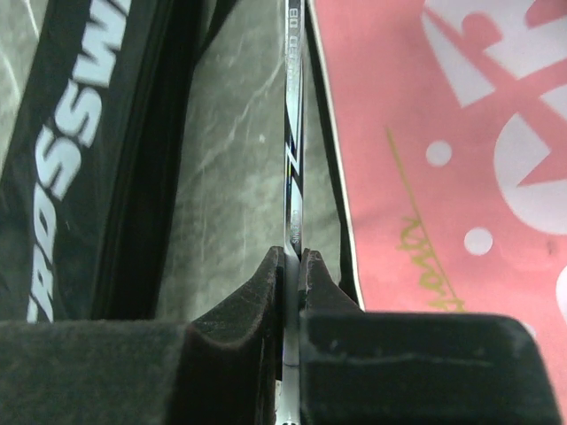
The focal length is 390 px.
Guess how far the point at column 532, row 104 is from the lens.
A. 226 mm
B. 626 mm
C. 376 mm
D. 1040 mm
-> A
Report the point-to-point distance between the point at column 514, row 210 and the point at column 257, row 248.
A. 182 mm
B. 273 mm
C. 81 mm
D. 122 mm
-> A
what's the real distance the point at column 237, row 79 to the point at column 532, row 104
A. 84 mm
B. 53 mm
C. 133 mm
D. 210 mm
-> D
Can you measure the point at column 387, row 235 to the point at column 240, row 216?
A. 200 mm
B. 67 mm
C. 347 mm
D. 116 mm
-> D
Under 180 mm from the camera, the point at column 257, row 248?
A. Yes
B. No
-> B
Verify: the point at column 387, row 235 has smaller depth from the camera than the point at column 237, row 79.
A. Yes
B. No
-> A
Has the point at column 514, row 210 got more than 150 mm of space between it and the camera?
A. No
B. Yes
-> B
